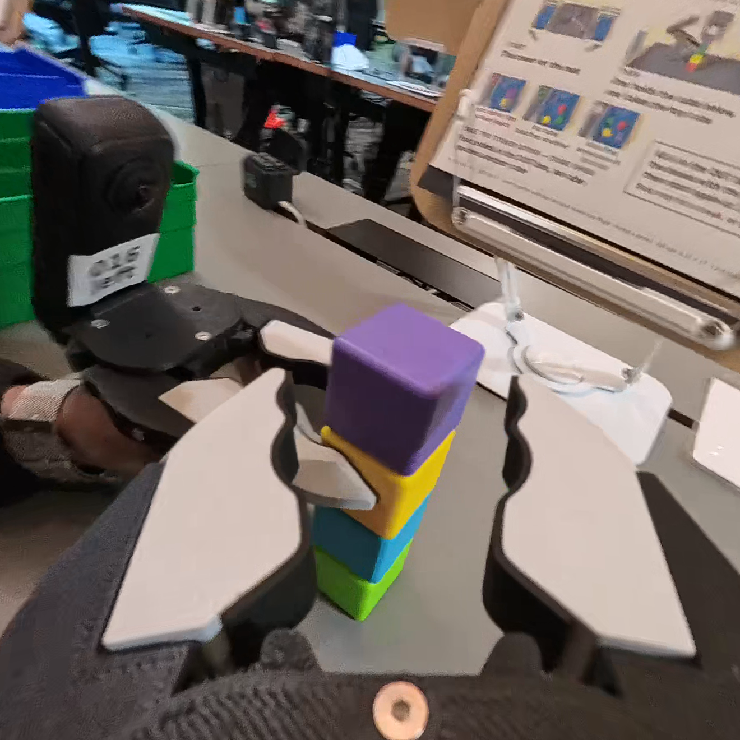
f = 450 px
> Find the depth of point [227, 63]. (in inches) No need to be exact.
Around 95 inches.
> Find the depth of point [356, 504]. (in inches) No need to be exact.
Around 7 inches.
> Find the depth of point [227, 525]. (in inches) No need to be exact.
Around 3 inches.
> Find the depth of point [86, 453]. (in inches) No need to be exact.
Around 10 inches.
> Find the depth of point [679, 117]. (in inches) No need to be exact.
Around 11 inches.
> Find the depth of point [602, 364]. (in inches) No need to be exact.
Around 19 inches.
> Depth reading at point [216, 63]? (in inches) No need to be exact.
Around 97 inches.
